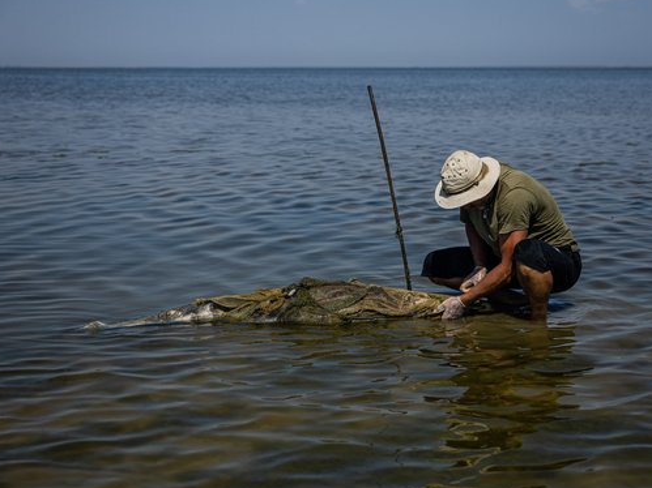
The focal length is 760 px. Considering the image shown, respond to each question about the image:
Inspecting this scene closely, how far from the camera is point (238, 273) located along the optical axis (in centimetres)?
857

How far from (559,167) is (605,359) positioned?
1185cm

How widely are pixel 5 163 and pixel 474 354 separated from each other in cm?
1395

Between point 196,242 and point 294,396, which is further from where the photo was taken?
point 196,242

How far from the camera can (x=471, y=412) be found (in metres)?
4.91

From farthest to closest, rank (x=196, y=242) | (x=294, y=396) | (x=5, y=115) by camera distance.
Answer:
1. (x=5, y=115)
2. (x=196, y=242)
3. (x=294, y=396)

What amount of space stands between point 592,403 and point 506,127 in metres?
24.2

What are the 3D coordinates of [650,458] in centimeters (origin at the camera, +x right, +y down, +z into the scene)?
(184, 122, 428)

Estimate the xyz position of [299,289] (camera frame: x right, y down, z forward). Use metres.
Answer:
(-0.23, 0.40, 6.81)

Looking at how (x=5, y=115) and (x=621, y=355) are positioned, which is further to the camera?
(x=5, y=115)

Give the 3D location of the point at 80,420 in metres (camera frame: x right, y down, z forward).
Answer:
(-1.55, 1.12, 4.86)

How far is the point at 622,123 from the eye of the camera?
95.9 ft

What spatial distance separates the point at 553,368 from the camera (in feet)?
18.7

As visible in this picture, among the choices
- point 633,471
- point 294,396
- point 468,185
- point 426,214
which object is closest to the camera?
point 633,471

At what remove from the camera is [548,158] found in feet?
61.6

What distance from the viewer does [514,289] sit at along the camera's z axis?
7185 mm

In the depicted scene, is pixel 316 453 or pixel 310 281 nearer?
pixel 316 453

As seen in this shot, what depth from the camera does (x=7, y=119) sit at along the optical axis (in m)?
29.3

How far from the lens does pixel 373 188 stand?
46.7ft

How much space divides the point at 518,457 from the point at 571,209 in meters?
8.61

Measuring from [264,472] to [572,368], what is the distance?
8.89 ft

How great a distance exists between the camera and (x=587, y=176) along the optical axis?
51.3 ft

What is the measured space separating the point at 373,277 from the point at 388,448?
162 inches
